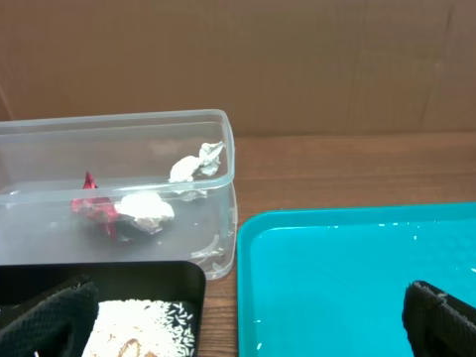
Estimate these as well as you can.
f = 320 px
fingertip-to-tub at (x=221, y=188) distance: 18.1 cm
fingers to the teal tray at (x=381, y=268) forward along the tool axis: 17.7 cm
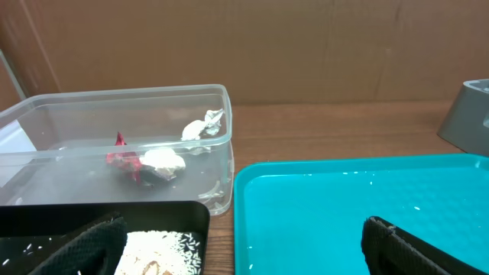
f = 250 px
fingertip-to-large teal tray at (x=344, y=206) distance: 26.3 cm
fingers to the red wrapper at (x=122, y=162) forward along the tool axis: 16.1 cm
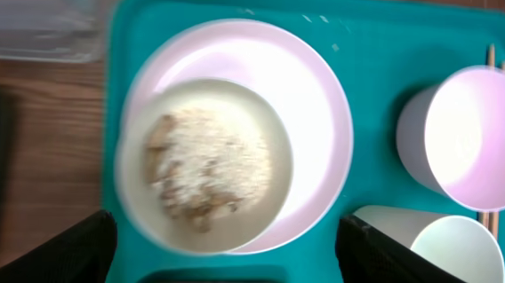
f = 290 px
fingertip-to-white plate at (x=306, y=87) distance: 18.3 cm
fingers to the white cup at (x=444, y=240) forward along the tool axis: 7.3 cm
